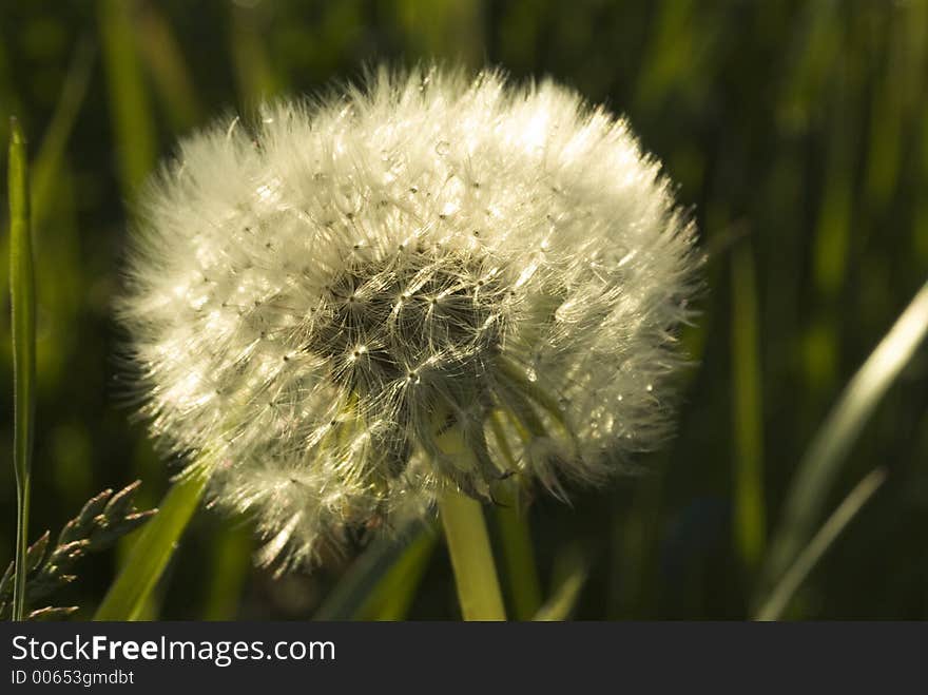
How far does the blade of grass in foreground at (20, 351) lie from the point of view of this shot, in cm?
Approx. 14.3 centimetres.
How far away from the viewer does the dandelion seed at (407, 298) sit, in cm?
Approx. 15.5 centimetres.
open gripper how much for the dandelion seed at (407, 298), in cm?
Approx. 4.9 centimetres.
